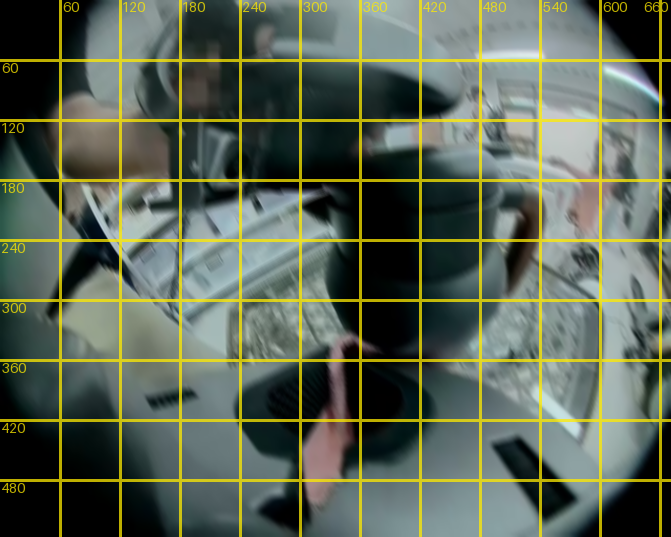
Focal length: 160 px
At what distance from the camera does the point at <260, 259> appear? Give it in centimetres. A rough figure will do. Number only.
151

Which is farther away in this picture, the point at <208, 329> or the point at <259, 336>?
point at <208, 329>

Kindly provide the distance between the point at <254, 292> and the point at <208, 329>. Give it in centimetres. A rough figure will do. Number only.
154

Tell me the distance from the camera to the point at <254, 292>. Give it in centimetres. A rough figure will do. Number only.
37

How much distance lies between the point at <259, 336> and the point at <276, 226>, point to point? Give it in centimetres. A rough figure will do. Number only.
132

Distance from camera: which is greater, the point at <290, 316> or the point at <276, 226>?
point at <276, 226>

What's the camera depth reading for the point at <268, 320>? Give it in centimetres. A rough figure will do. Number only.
31

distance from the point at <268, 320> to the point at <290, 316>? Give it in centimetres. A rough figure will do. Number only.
5

